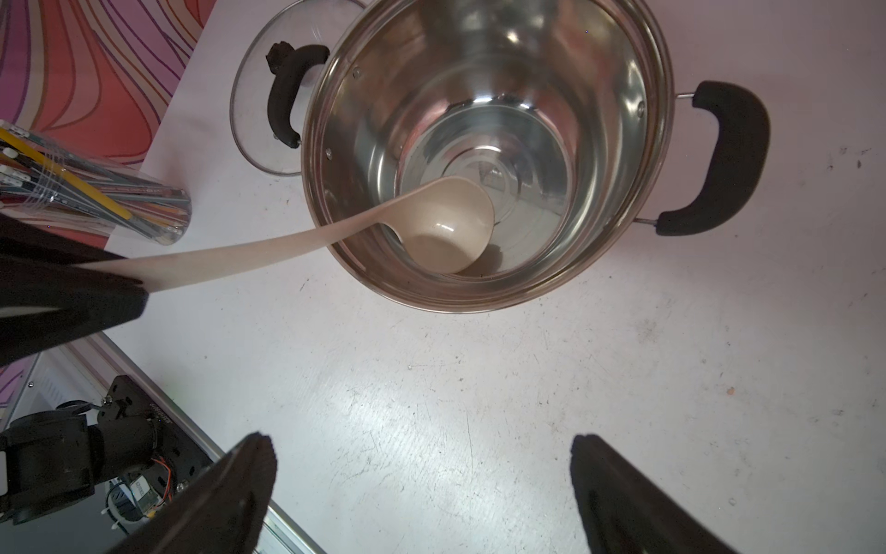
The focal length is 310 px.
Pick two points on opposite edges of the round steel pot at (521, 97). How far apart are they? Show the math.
True size ≈ 25.9 cm
Opposite edges: (302, 156), (664, 156)
Apparent size = 664 − 302 = 362 px
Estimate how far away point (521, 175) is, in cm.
32.5
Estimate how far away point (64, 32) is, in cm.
41.8
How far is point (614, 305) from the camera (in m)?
0.283
